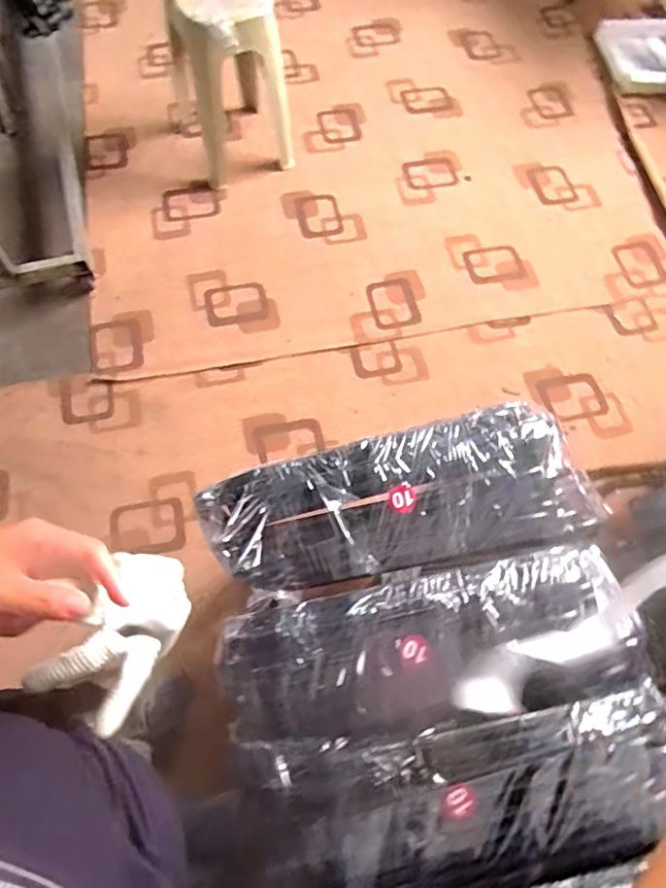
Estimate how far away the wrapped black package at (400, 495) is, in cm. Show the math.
Opposite edges: (214, 553), (571, 464)
Real size ≈ 33.6 cm
Size in the image = √((571 - 214)² + (553 - 464)²) = 368 px
Focal length ≈ 560 px
Depth = focal length · real size / size in the image = 560 · 33.6 / 368 = 51.1 cm
